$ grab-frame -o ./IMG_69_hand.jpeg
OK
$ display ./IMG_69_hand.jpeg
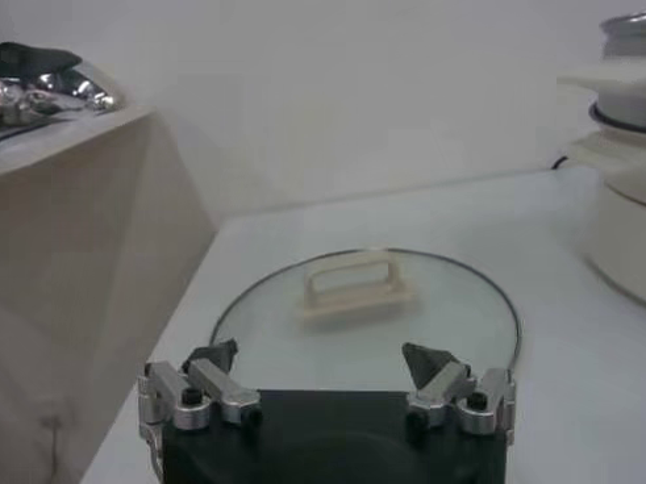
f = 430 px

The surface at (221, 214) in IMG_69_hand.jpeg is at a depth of 28.8 inches.
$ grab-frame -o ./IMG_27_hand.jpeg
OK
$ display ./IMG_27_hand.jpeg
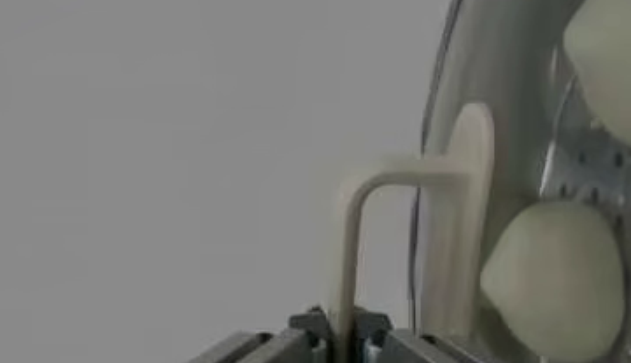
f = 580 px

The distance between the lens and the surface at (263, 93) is 19.4 inches.
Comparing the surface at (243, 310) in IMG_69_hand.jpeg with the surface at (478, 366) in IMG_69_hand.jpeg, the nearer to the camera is the surface at (478, 366) in IMG_69_hand.jpeg.
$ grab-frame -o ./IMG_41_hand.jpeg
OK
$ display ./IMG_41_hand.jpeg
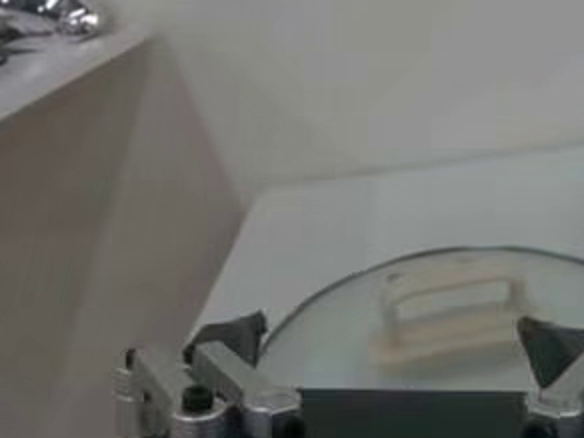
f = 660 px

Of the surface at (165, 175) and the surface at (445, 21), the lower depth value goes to the surface at (445, 21).
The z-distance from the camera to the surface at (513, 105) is 26.3 inches.
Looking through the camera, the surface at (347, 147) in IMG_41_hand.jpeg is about 28.4 inches away.
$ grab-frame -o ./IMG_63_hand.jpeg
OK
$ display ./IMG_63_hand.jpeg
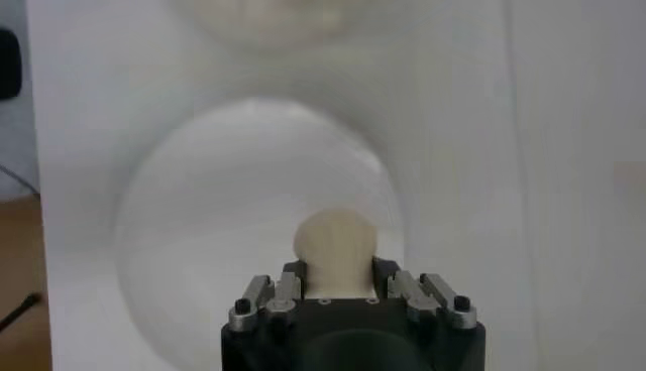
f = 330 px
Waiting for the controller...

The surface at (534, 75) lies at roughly 19.0 inches from the camera.
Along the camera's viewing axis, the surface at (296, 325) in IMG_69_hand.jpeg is 16.9 inches out.
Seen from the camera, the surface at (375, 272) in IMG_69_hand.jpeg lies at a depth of 16.8 inches.
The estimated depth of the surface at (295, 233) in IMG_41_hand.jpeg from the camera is 25.2 inches.
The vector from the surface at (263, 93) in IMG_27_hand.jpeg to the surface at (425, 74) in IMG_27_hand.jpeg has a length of 5.5 inches.
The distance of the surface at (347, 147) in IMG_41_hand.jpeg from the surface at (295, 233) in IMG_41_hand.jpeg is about 5.3 inches.
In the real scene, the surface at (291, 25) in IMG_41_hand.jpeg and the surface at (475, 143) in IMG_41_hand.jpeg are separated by 9.1 inches, point to point.
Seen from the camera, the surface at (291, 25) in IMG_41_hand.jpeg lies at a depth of 26.3 inches.
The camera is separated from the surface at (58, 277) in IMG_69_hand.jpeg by 30.9 inches.
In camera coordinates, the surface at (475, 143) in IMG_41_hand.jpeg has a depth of 27.3 inches.
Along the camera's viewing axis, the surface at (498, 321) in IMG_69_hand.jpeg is 15.3 inches out.
